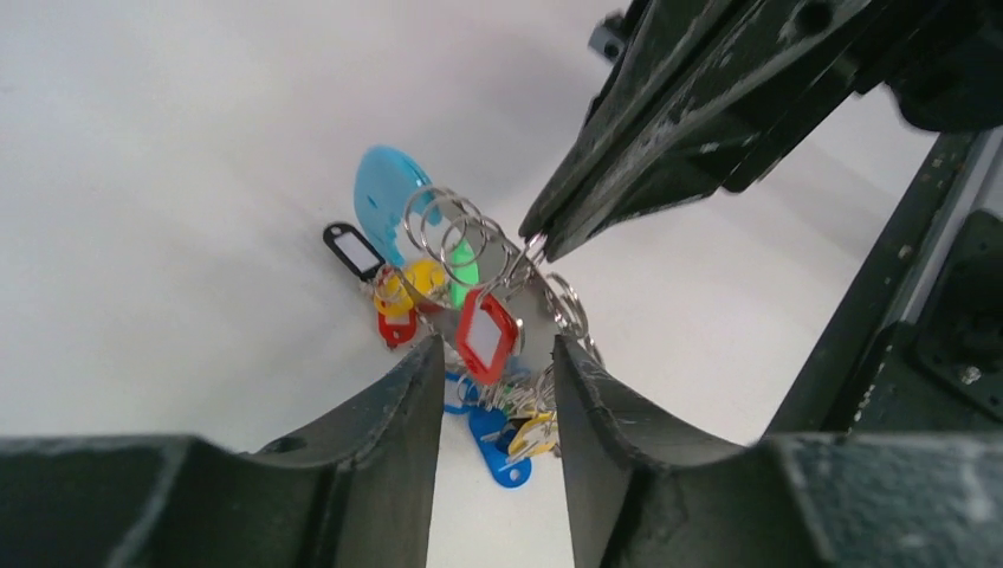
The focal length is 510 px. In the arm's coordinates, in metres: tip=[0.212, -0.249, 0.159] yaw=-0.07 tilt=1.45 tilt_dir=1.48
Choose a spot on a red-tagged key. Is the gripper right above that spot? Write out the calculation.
Red-tagged key: pixel (399, 328)
Where the gripper would land: (460, 465)
Error right in the picture ≈ -0.039 m
Error up in the picture ≈ 0.072 m
Picture right, in the arm's axes = (cos(yaw), sin(yaw)) = (cos(-0.07), sin(-0.07)) = (0.998, -0.070)
Picture up, in the arm's axes = (-sin(yaw), cos(yaw)) = (0.070, 0.998)
Move = error right · picture right + error up · picture up = -0.039 · (0.998, -0.070) + 0.072 · (0.070, 0.998) = (-0.034, 0.075) m
Goal = tip + move = (0.212, -0.249) + (-0.034, 0.075) = (0.178, -0.174) m
Distance to move = √((-0.034)² + 0.075²) = 0.082 m
Lined up (within 0.02 m)? 0.082 ≥ 0.02, so no
